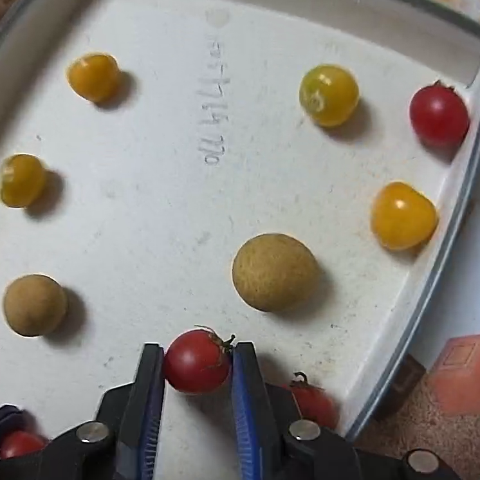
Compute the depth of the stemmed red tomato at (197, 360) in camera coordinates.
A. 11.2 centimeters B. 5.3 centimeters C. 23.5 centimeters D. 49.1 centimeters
A. 11.2 centimeters
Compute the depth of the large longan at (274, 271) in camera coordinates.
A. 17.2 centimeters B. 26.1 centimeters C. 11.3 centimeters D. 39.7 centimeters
C. 11.3 centimeters
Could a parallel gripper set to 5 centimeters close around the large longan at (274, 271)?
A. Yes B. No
A. Yes
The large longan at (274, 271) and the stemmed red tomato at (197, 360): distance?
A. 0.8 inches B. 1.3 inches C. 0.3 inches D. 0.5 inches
B. 1.3 inches
